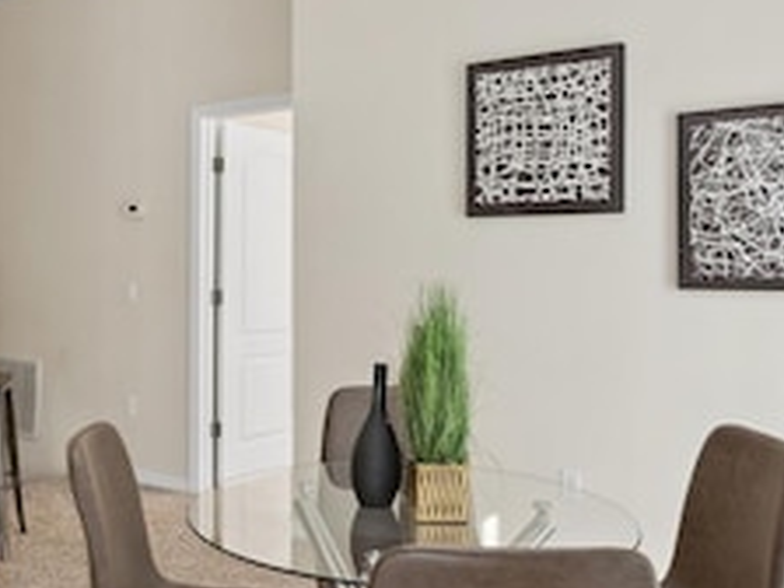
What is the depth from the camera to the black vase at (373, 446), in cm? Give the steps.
Opposite edges: (377, 363), (376, 511)
Physical size parallel to the image plane ≈ 30.7 cm
Size in pixels = √((377 − 376)² + (511 − 363)²) = 148 px
Focal length ≈ 1030 px
Depth = focal length × physical size / size in pixels = 1030 × 30.7 / 148 = 213.7 cm
